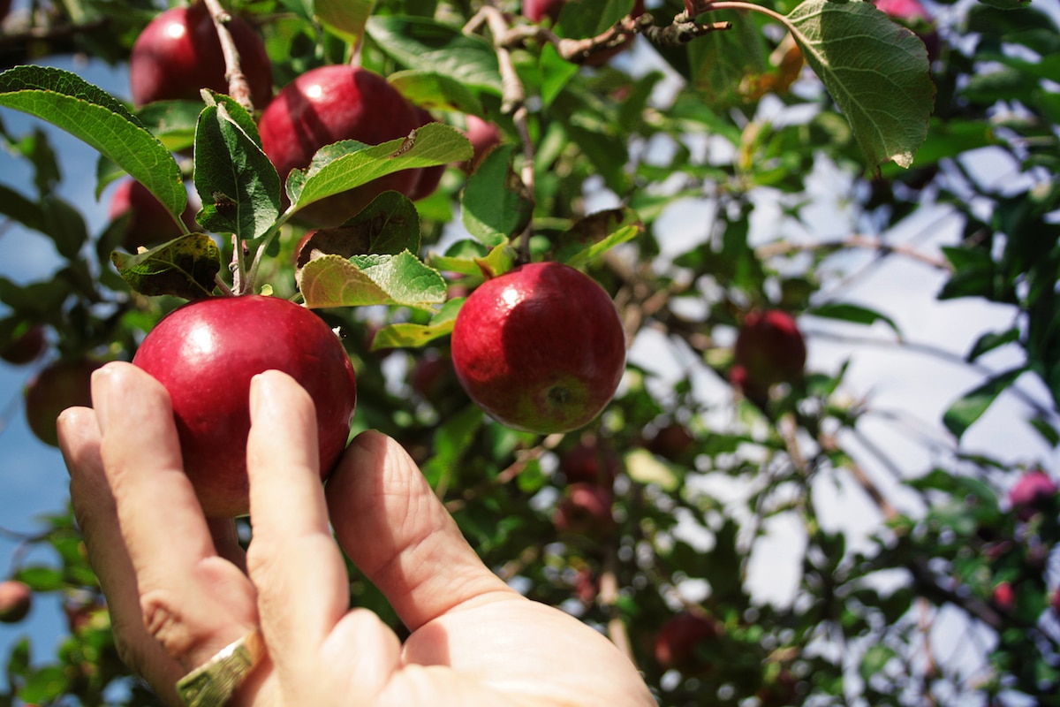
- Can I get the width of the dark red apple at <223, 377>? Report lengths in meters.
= 0.072
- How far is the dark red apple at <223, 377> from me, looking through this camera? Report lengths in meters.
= 0.334
